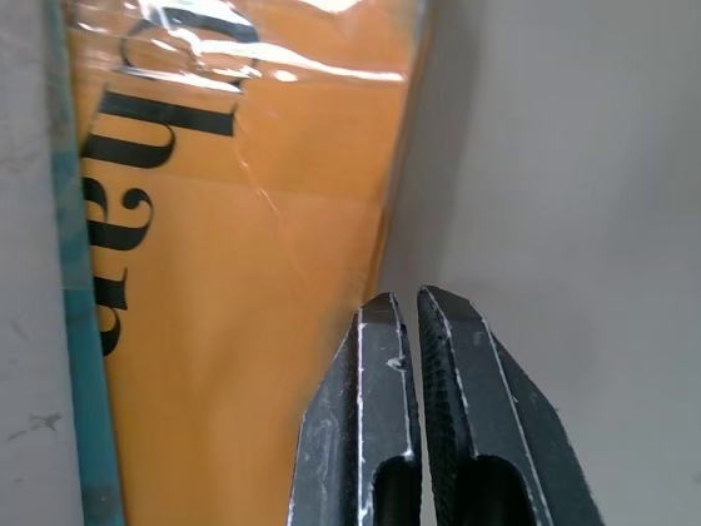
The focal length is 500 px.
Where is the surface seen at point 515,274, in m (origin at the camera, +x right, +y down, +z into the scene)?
(0.036, 0.003, 0.107)

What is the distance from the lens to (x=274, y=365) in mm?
104

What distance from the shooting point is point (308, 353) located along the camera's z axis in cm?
10.3

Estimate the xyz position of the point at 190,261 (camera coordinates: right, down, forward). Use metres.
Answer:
(-0.034, 0.000, 0.105)

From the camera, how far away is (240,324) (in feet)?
0.34

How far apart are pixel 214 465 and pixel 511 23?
11.7cm

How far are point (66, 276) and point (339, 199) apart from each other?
0.202ft

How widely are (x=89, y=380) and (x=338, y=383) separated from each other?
65 mm

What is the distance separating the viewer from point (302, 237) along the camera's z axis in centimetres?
10.4

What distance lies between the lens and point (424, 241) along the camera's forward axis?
0.11 m

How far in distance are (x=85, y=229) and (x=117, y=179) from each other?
1.3 cm

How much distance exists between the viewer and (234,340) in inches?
4.11

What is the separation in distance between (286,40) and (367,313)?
64mm

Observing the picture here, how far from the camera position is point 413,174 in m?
0.11

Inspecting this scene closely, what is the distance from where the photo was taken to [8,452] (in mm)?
99

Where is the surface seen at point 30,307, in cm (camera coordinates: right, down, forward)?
(-6.7, 0.9, 10.4)

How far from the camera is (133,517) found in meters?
0.10
